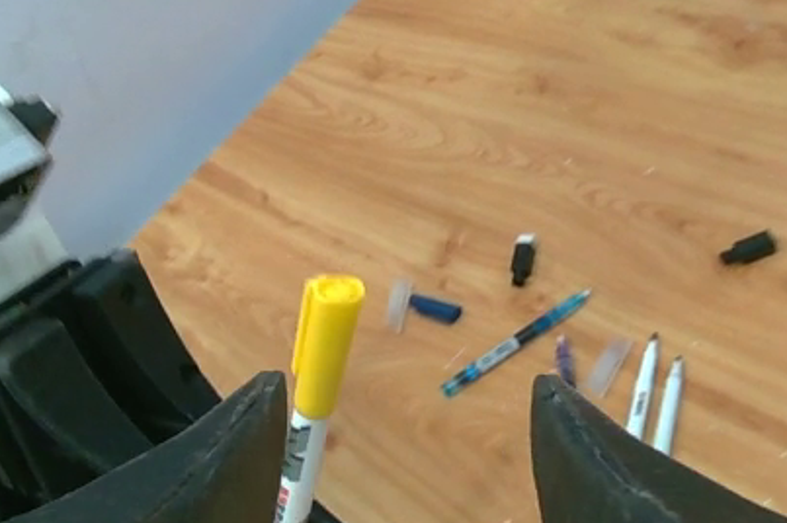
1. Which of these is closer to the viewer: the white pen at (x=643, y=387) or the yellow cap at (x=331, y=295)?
The yellow cap
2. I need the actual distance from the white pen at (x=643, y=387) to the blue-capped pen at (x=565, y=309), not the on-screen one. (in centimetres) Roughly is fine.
8 centimetres
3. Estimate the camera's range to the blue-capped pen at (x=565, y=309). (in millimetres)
514 millimetres
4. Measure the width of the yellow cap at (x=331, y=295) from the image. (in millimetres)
13 millimetres
